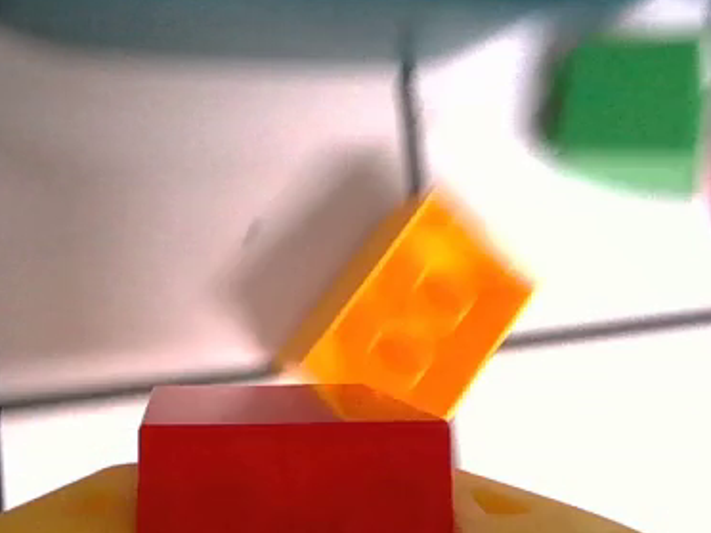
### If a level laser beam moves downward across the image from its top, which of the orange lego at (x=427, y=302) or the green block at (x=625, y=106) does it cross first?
The green block.

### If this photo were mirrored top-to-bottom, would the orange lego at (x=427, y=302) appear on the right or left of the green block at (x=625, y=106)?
Left.

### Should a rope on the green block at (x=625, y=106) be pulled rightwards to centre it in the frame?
No.

